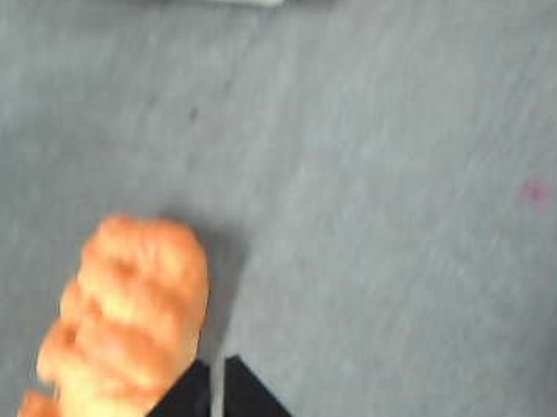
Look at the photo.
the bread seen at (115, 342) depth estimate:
274 millimeters
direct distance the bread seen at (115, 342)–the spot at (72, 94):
155 millimeters
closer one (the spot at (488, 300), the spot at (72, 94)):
The spot at (488, 300)
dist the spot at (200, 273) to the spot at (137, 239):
30 millimeters
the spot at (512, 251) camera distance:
298 millimeters
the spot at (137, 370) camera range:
270 millimeters
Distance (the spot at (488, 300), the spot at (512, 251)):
23 millimeters
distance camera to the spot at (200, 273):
297 millimeters
